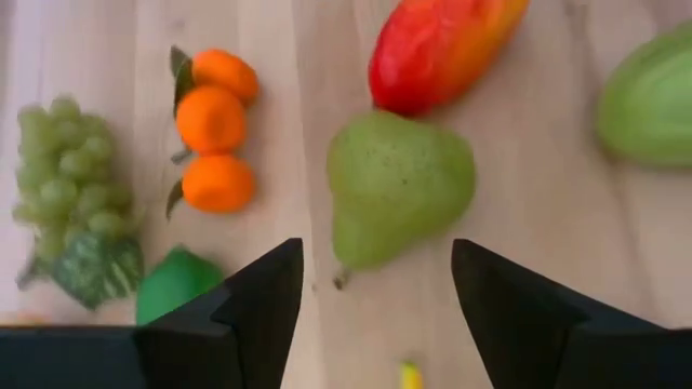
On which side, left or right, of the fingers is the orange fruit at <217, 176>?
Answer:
left
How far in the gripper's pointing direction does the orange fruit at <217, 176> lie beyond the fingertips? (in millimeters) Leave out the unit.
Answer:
109
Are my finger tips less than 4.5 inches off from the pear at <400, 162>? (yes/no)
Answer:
Yes
